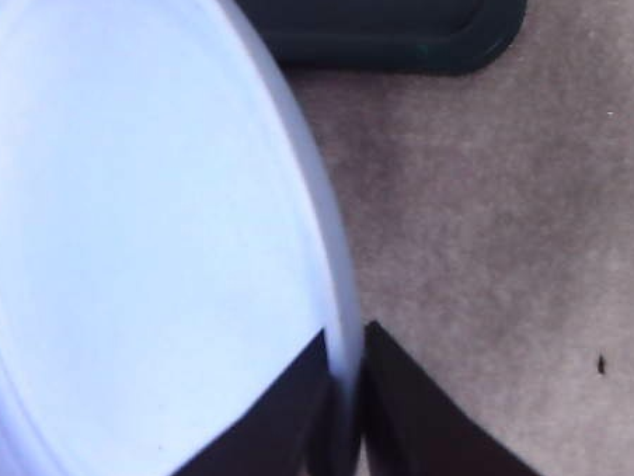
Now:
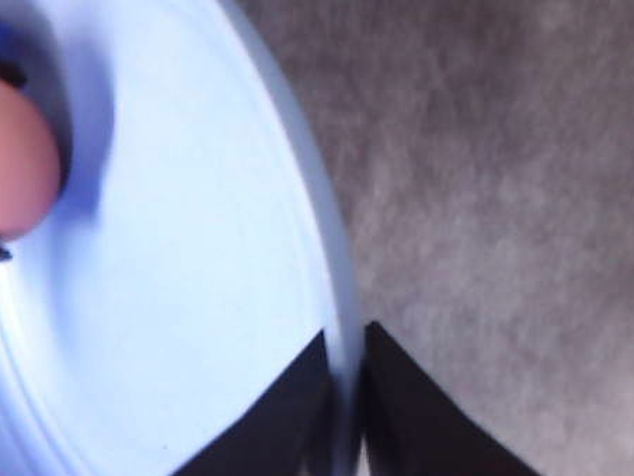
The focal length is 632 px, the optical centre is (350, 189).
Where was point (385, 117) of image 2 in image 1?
hidden
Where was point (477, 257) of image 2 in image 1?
hidden
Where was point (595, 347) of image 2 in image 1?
hidden
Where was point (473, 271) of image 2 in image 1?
hidden
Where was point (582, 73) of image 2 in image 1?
[361, 201]
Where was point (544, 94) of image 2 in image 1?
hidden
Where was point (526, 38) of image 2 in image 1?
hidden
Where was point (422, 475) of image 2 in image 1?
on the gripper
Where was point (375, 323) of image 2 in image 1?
on the gripper
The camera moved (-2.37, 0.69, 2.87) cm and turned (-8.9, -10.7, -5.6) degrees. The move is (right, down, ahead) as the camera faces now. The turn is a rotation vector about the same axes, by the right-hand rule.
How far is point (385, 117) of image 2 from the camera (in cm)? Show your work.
In image 1: hidden, so can't triangulate
Estimated depth: about 23.4 cm
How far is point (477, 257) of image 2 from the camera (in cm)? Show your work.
In image 1: hidden, so can't triangulate
Estimated depth: about 21.3 cm
